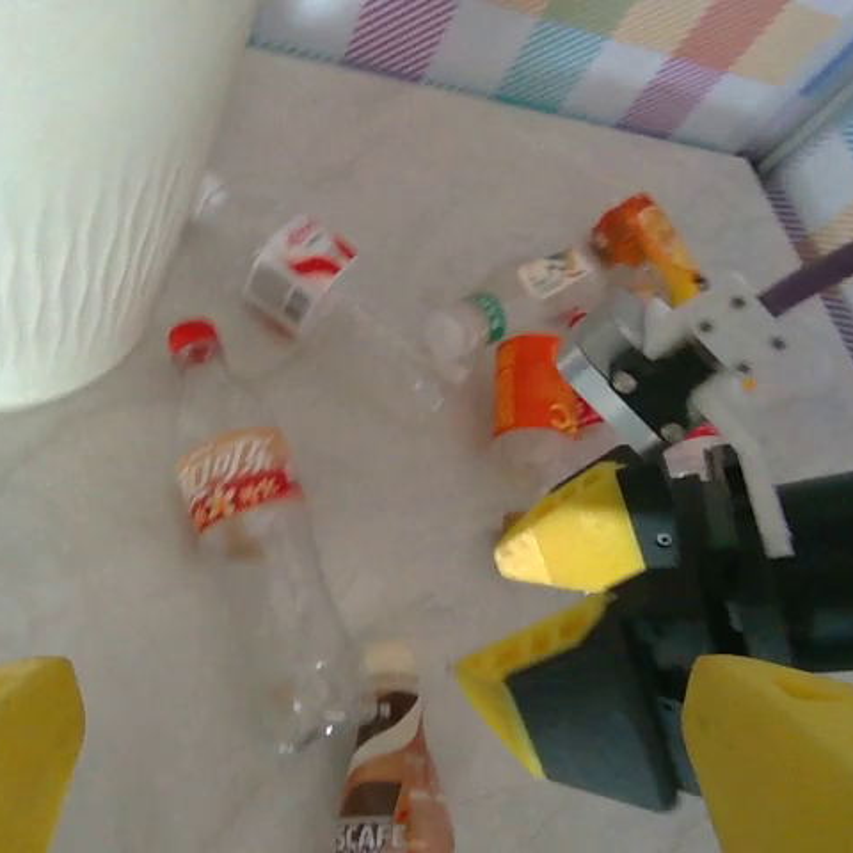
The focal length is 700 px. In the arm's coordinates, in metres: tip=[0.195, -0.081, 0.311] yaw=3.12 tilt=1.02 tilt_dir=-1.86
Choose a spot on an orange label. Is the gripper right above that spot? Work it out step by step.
Orange label: at (539, 386)
Where the gripper would land: (134, 784)
Error right in the picture ~ 0.223 m
Error up in the picture ~ 0.245 m
Picture right, in the arm's axes = (cos(yaw), sin(yaw)) = (cos(3.12), sin(3.12)) = (-1.000, 0.022)
Picture up, in the arm's axes = (-sin(yaw), cos(yaw)) = (-0.022, -1.000)
Move = error right * picture right + error up * picture up = 0.223 * (-1.000, 0.022) + 0.245 * (-0.022, -1.000) = (-0.228, -0.240) m
Target = tip + move = (0.195, -0.081) + (-0.228, -0.240) = (-0.033, -0.321) m
Length of the move = sqrt((-0.228)**2 + (-0.240)**2) = 0.331 m
Lined up (within 0.02 m)? 0.331 >= 0.02, so no
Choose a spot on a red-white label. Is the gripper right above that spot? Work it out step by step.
Red-white label: at (302, 276)
Where the gripper would land: (134, 784)
Error right in the picture ~ 0.052 m
Error up in the picture ~ 0.286 m
Picture right, in the arm's axes = (cos(yaw), sin(yaw)) = (cos(3.12), sin(3.12)) = (-1.000, 0.022)
Picture up, in the arm's axes = (-sin(yaw), cos(yaw)) = (-0.022, -1.000)
Move = error right * picture right + error up * picture up = 0.052 * (-1.000, 0.022) + 0.286 * (-0.022, -1.000) = (-0.058, -0.285) m
Target = tip + move = (0.195, -0.081) + (-0.058, -0.285) = (0.137, -0.366) m
Length of the move = sqrt((-0.058)**2 + (-0.285)**2) = 0.291 m
Lined up (within 0.02 m)? 0.291 >= 0.02, so no
